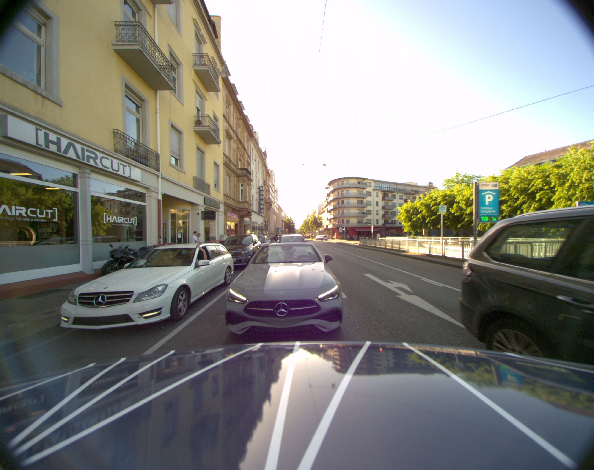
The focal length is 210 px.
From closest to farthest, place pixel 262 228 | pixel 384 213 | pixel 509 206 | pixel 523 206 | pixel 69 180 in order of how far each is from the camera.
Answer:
1. pixel 69 180
2. pixel 523 206
3. pixel 509 206
4. pixel 262 228
5. pixel 384 213

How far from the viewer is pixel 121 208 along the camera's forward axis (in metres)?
11.1

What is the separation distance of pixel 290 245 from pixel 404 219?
29.2 meters

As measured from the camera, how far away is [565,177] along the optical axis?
49.6ft

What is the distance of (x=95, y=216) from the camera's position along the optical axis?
32.3m

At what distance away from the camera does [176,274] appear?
177 inches

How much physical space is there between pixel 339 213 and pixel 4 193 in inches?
2285

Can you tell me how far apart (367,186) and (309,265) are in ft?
202

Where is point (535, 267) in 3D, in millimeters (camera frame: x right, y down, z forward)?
(2180, 274, 1913)

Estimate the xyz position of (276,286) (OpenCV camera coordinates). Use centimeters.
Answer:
(-33, 77, 326)

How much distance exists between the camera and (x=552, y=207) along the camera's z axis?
15.4 metres

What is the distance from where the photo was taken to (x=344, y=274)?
878 centimetres

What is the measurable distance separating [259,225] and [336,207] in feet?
108

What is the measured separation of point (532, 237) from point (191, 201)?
14.7 metres

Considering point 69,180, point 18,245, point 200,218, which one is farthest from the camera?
point 200,218

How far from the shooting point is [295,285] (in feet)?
10.8

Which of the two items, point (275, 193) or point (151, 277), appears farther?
point (275, 193)

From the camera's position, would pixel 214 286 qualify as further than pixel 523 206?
No

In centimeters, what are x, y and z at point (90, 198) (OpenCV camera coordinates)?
(-703, -131, 706)

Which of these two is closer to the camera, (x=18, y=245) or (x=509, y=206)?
(x=18, y=245)

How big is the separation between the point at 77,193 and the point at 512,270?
33.7ft

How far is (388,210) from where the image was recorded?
67193 mm

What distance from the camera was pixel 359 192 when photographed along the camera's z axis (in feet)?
204
